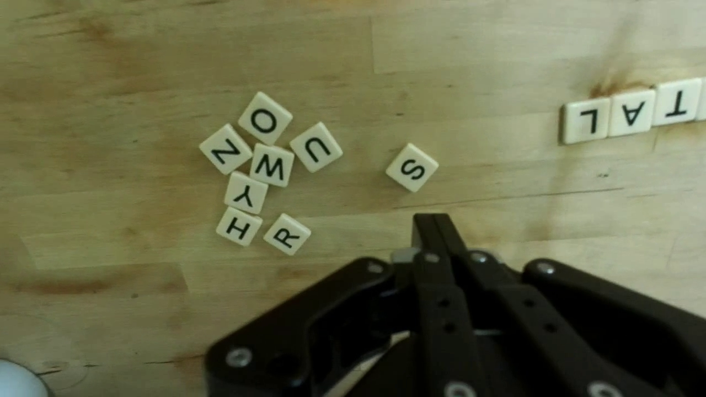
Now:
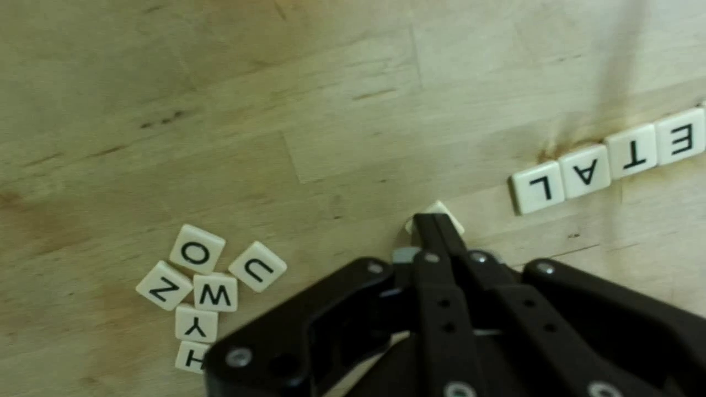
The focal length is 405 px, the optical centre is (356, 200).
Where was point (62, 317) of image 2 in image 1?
[120, 163]
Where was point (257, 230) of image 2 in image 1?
[324, 111]
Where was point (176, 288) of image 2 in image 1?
[237, 152]
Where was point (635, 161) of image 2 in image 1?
[677, 111]
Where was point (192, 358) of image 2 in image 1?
[233, 226]
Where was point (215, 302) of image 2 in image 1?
[269, 174]
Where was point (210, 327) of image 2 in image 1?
[258, 198]
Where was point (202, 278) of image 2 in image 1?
[263, 148]
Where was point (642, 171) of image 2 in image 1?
[680, 123]
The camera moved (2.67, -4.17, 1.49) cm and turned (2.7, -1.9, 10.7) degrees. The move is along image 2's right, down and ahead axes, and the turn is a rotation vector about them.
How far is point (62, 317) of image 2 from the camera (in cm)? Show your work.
Match in image 1: (120, 163)
Lens distortion: small
Corrected for the turn = (120, 163) rotated by (-2.7, 1.9, -10.7) degrees = (137, 225)
Shift in y = 225 − 317 = -92 px
Pixels from centre = 225 − 200 = 25 px
Depth = (focal length × move down − pixels from centre × move ahead) / shift = (405 × (-4.17) − 25 × 1.49) / (-92) = (-1688.85 − 37.25) / (-92) = -1726.1 / (-92) = 18.8 cm
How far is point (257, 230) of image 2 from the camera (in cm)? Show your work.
Match in image 1: (324, 111)
Lens distortion: small
Corrected for the turn = (324, 111) rotated by (-2.7, 1.9, -10.7) degrees = (324, 137)
Shift in y = 137 − 230 = -93 px
Pixels from centre = 137 − 200 = -63 px
Depth = (focal length × move down − pixels from centre × move ahead) / shift = (405 × (-4.17) − (-63) × 1.49) / (-93) = (-1688.85 − (-93.87)) / (-93) = -1594.98 / (-93) = 17.2 cm
